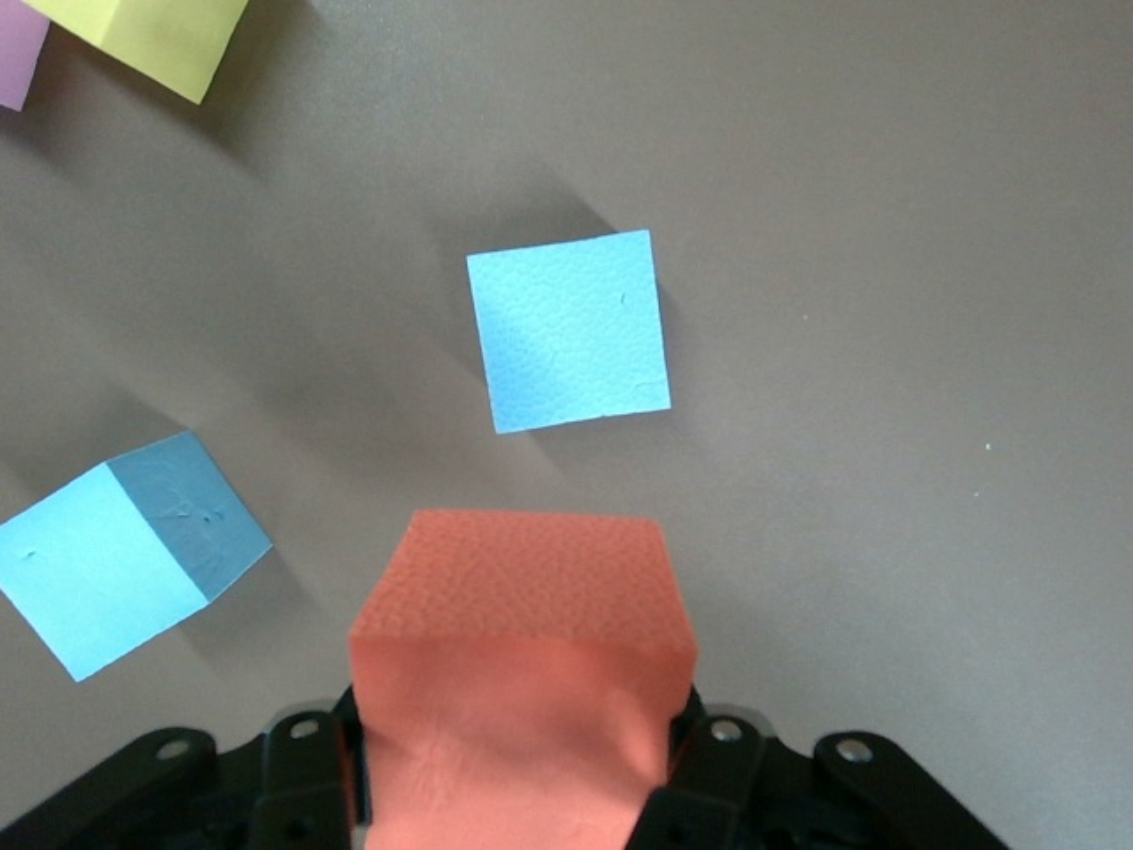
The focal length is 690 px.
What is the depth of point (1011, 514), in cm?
30.6
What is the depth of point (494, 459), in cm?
29.5
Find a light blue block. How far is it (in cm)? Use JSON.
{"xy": [569, 314], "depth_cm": 22.3}
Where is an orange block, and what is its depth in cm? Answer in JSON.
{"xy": [524, 645], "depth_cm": 11.4}
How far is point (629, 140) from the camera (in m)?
0.270
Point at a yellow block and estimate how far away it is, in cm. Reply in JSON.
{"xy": [174, 39], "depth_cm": 23.2}
